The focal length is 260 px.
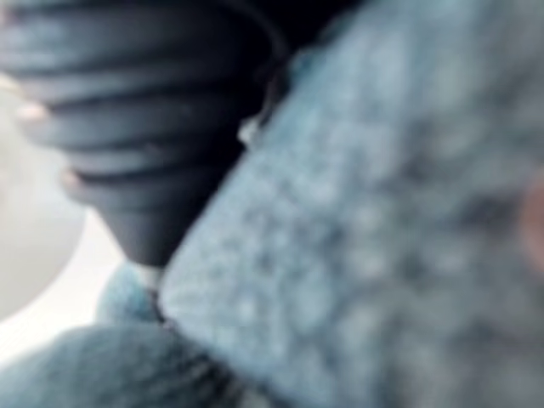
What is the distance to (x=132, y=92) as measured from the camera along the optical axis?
6.1 cm

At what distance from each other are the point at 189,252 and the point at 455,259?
0.202 ft

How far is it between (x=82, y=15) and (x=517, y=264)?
0.395 feet

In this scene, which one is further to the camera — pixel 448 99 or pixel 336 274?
pixel 336 274

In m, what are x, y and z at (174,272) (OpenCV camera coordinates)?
(-0.026, 0.017, 0.072)

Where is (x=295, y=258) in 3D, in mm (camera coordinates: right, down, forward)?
(8, 13, 70)

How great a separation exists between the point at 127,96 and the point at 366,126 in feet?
0.193

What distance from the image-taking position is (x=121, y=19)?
7.2cm

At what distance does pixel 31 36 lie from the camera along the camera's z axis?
7.3cm

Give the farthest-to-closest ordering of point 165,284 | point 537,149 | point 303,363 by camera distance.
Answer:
1. point 165,284
2. point 303,363
3. point 537,149

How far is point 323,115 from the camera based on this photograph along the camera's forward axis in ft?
0.165

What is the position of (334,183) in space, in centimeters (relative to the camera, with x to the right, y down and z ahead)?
(1.3, -0.6, 4.7)

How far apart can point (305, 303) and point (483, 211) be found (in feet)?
0.141

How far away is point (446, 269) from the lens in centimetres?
5.2

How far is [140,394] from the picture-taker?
0.042 meters

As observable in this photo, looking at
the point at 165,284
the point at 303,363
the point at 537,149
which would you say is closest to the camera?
the point at 537,149

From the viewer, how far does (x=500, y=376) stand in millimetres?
45

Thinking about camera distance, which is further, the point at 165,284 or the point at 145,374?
the point at 165,284

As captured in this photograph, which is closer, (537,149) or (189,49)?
(537,149)

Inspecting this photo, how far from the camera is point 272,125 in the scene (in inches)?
2.31

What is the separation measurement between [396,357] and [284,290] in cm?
2.9

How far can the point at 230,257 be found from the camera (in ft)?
0.192
